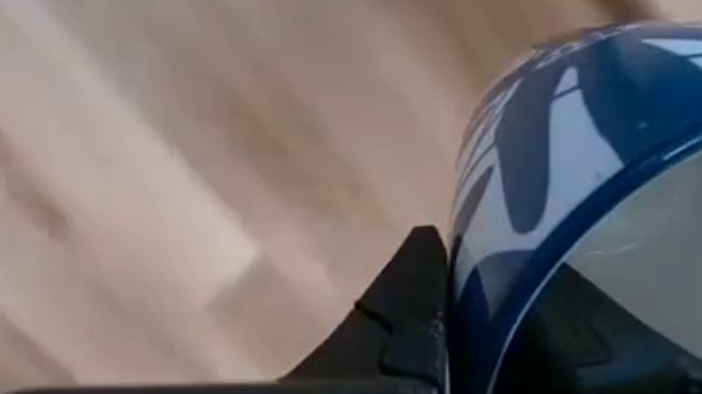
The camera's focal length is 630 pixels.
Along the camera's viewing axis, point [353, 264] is twenty-seven centimetres out.
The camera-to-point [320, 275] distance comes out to twenty-seven centimetres.
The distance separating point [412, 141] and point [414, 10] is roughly five centimetres.
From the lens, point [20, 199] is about twenty-five centimetres away.
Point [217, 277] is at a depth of twenty-seven centimetres.
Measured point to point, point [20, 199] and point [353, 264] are thirteen centimetres apart.
